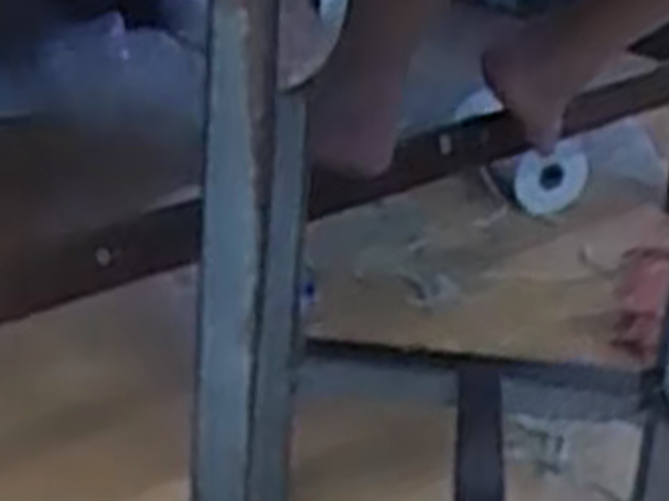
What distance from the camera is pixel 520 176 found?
1.539 metres

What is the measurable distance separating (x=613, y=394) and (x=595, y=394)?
0.012 meters

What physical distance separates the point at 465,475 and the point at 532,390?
13.8cm

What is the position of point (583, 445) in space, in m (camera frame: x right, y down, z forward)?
(0.187, 0.146, 1.122)

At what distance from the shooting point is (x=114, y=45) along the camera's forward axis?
182.7 centimetres

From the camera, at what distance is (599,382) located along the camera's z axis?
39.25 inches

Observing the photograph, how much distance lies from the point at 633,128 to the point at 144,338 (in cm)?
70.6

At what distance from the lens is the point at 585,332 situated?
136.7 cm

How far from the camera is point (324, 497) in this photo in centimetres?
103.1

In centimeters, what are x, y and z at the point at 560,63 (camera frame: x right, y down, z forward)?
(17.1, -14.1, 113.3)

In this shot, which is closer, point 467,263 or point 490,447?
point 490,447

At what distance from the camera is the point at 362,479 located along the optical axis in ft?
3.382

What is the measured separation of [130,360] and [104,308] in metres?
0.073

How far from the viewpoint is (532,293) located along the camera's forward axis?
140.1cm

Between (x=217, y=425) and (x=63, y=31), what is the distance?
1.291 meters

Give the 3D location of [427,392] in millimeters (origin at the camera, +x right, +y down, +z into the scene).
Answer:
(63, 96, 1015)

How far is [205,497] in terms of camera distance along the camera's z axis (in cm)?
70.8

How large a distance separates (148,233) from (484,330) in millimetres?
471

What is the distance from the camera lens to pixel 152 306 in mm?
1180
